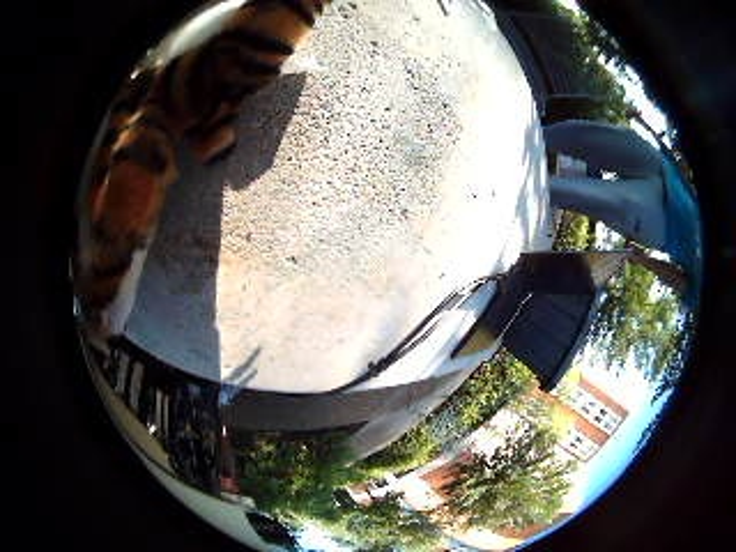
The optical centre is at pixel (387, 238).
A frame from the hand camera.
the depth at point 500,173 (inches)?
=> 6.5 in
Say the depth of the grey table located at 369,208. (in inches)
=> 4.1 in
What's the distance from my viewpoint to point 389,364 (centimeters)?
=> 16.1 cm
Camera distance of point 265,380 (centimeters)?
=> 11.3 cm
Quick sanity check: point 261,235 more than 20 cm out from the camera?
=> no
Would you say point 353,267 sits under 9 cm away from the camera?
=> no
